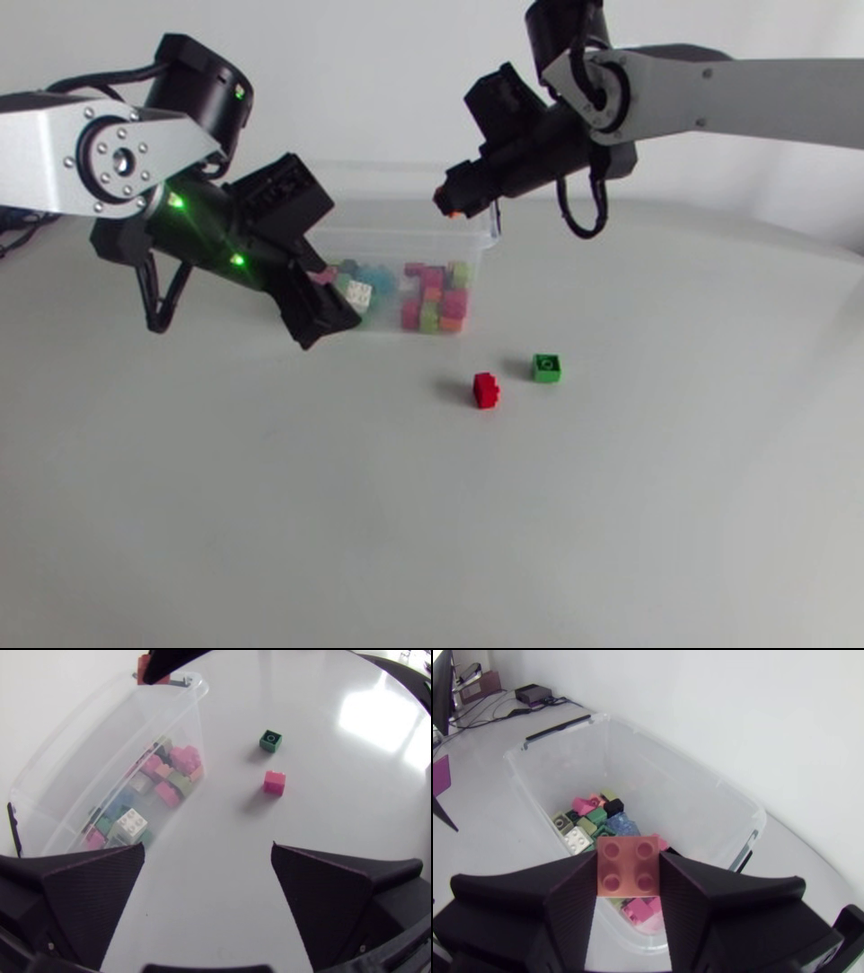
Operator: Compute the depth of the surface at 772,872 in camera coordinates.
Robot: 0.345 m
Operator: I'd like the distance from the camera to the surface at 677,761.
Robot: 0.248 m
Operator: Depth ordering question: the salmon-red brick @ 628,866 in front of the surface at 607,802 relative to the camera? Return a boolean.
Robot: True
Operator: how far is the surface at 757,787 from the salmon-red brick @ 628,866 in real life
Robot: 0.463 m
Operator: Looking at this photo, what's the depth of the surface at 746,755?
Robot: 0.429 m
